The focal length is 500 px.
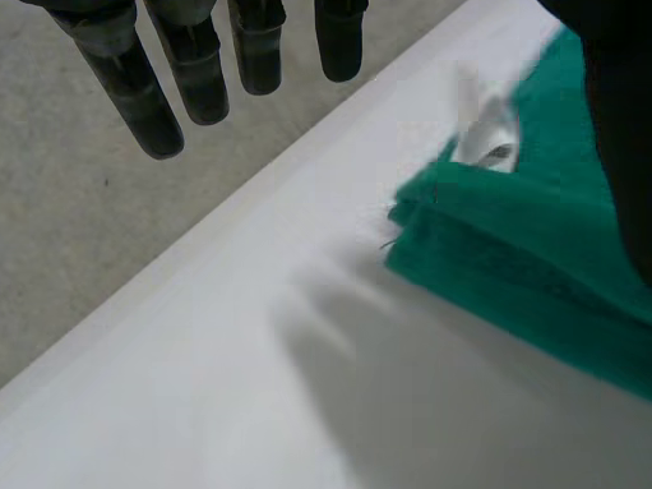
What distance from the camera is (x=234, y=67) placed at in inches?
23.51

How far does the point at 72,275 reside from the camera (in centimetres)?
59.4

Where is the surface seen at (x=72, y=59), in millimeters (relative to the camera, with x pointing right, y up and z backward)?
(-267, 194, -551)

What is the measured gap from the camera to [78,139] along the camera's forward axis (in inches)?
22.39

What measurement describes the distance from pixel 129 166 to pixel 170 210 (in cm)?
6.5

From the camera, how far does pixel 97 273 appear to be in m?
0.602

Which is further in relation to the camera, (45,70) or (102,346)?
(45,70)

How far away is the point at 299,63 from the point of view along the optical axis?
622 mm

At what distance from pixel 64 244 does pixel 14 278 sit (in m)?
0.065

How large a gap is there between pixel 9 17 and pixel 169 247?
276 mm

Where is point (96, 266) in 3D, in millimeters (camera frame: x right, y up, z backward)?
(-268, -26, -600)

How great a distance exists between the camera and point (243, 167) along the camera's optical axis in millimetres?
627

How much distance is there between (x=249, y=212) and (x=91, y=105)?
23.2cm

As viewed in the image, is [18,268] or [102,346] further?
[18,268]

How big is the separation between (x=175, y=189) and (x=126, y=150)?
67 millimetres

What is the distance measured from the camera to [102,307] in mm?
581

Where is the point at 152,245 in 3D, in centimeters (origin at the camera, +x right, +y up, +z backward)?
(-20.7, -0.2, -61.3)

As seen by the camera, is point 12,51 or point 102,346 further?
point 12,51

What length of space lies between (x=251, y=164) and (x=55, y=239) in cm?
23.8

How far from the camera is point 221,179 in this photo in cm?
62.2

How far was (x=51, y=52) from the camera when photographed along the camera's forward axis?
546 mm
